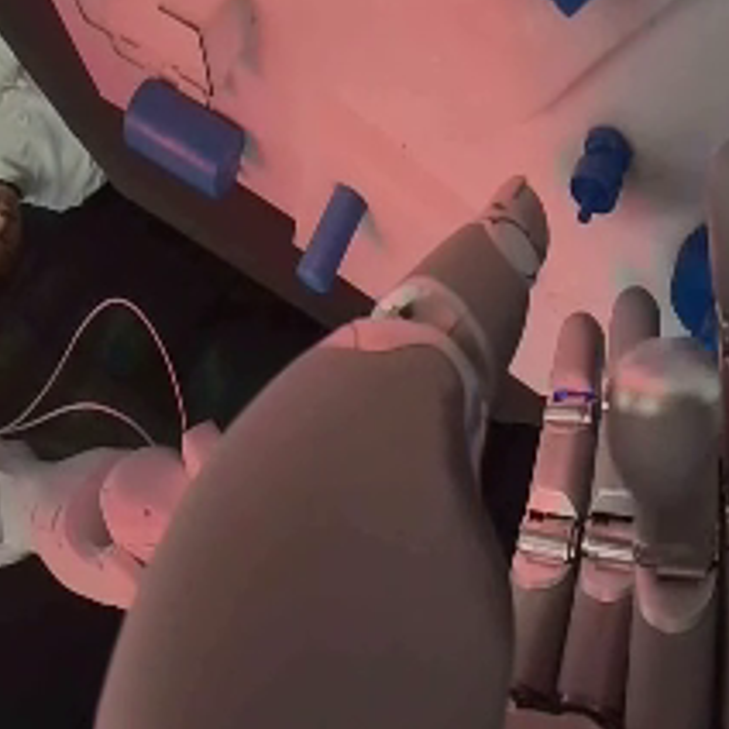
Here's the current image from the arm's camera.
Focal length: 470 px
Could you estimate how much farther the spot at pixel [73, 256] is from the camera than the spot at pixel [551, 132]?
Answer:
About 1.120 m.
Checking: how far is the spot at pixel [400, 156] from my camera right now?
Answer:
About 0.181 m.
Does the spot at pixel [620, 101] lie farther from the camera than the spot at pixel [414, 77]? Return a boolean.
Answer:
False
